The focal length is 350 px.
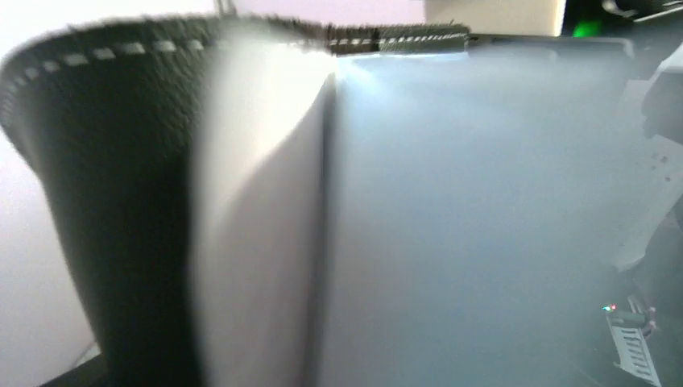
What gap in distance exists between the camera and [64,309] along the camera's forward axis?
52.3cm

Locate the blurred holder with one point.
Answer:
(451, 226)

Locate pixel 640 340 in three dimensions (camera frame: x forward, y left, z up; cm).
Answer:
(54.6, -47.1, -23.4)

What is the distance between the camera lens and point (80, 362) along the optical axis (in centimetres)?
56.3

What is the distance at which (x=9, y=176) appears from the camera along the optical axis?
42.7 cm

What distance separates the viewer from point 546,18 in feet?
0.595

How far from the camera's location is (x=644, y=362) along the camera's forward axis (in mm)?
524

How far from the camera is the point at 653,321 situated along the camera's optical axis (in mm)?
564

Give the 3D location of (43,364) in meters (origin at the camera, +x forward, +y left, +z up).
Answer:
(0.508, 0.440, -0.252)

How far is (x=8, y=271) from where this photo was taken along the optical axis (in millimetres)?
444

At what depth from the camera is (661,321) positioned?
57.4 centimetres
